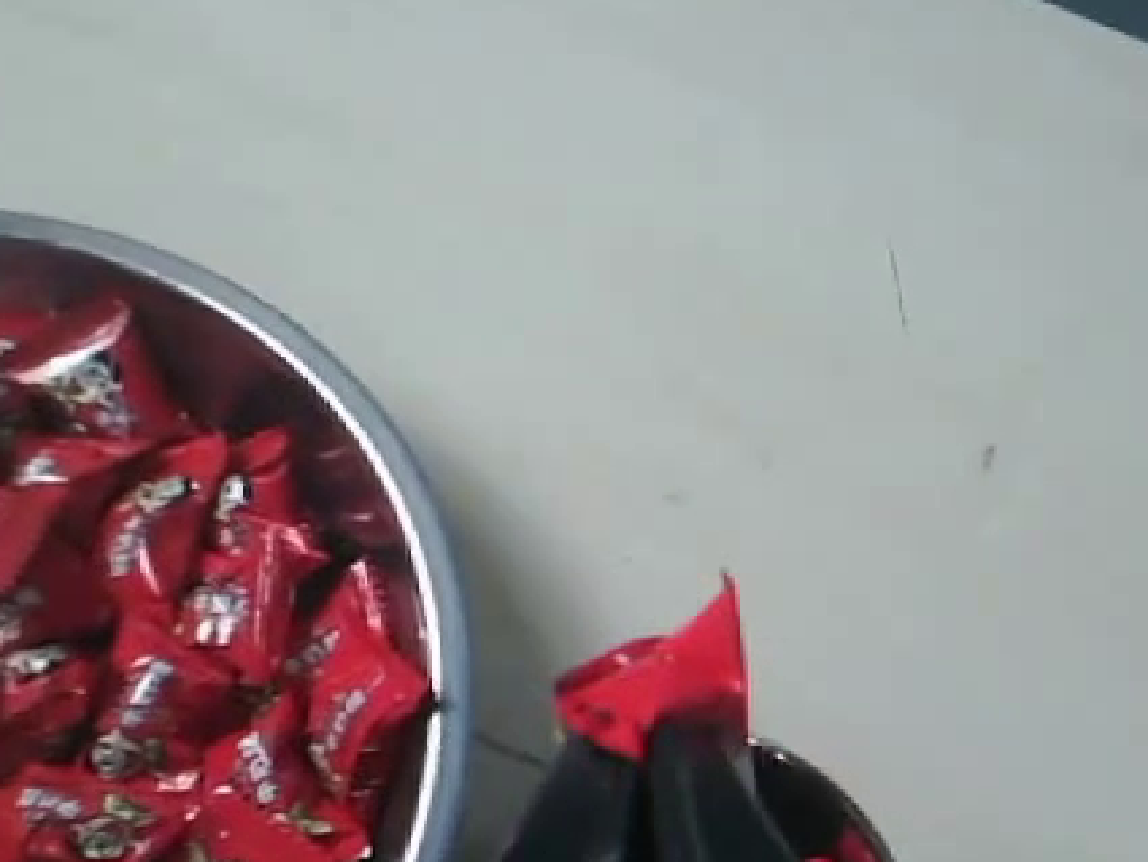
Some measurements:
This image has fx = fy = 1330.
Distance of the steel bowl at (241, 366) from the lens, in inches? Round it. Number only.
12
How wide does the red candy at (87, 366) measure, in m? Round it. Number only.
0.02
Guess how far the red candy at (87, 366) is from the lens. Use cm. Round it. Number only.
29
